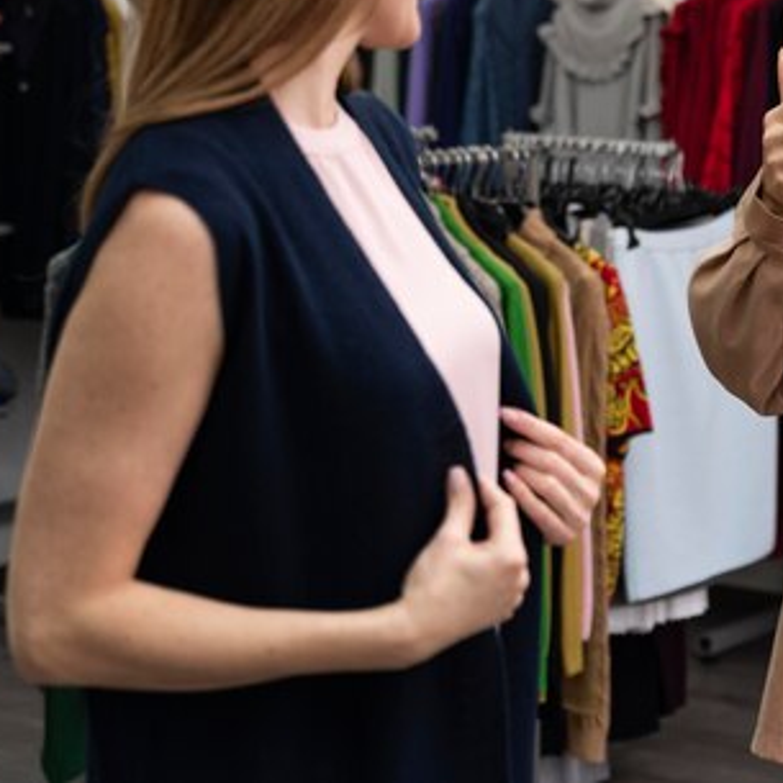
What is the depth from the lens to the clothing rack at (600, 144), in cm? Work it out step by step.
Edge pixels: (501, 140), (677, 150)
Actual size parallel to the image plane: about 36.9 cm
Size in pixels = sqrt((677 - 501)^2 + (150 - 140)^2) = 176 px
Focal length: about 2230 px
Depth = focal length * actual size / size in pixels = 2230 * 36.9 / 176 = 467.5 cm
